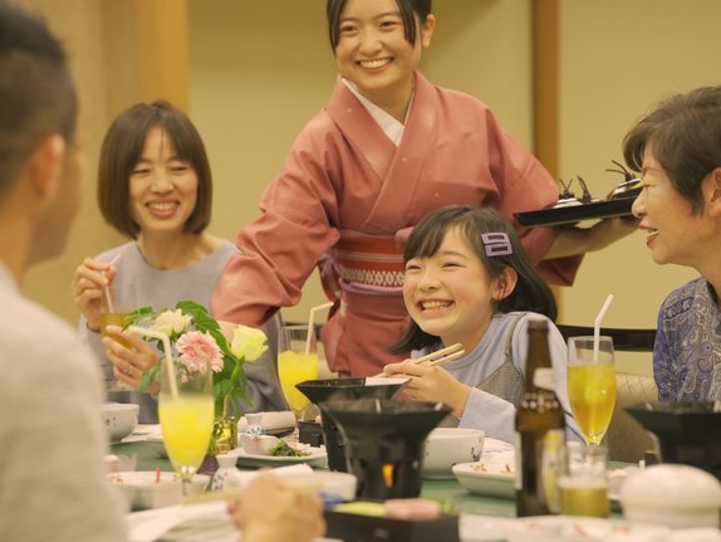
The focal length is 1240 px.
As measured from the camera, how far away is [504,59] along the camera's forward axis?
610cm

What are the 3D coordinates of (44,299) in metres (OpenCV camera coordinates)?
(-1.30, 0.12, 5.10)

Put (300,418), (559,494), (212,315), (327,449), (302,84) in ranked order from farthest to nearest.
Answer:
1. (302,84)
2. (212,315)
3. (300,418)
4. (327,449)
5. (559,494)

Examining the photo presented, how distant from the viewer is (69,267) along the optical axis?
5125mm

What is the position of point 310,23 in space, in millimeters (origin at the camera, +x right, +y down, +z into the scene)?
(-231, -1154, 5788)

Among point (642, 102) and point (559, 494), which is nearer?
point (559, 494)

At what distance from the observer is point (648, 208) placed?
2424 millimetres

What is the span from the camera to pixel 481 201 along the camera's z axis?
11.2 feet

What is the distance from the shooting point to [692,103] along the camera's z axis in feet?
7.79

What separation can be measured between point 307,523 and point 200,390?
654mm

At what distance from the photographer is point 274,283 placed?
3.23 m

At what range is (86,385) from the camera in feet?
3.76

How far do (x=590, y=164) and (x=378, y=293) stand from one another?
295cm

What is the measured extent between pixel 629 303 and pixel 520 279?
3278 mm

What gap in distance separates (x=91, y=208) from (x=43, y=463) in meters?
4.11

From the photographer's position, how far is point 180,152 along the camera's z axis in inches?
139

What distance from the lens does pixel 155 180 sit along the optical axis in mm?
3516

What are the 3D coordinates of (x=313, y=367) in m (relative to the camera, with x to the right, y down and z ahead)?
(-0.10, 0.21, 2.64)

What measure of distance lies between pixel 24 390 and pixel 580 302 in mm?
5125

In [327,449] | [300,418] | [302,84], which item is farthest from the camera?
[302,84]

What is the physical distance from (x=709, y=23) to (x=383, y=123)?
3165mm

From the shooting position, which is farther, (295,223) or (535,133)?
(535,133)
